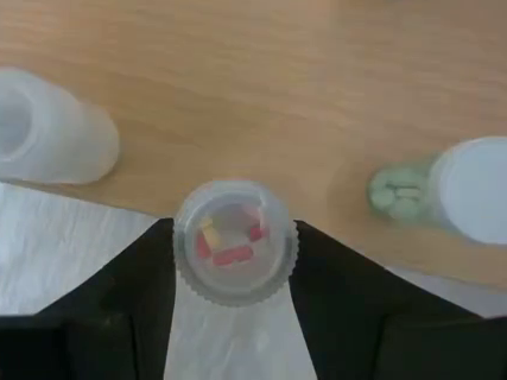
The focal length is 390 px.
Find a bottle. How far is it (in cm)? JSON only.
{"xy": [31, 135], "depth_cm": 11.1}
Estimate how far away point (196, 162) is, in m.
0.17
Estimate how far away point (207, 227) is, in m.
0.10
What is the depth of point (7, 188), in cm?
33.3
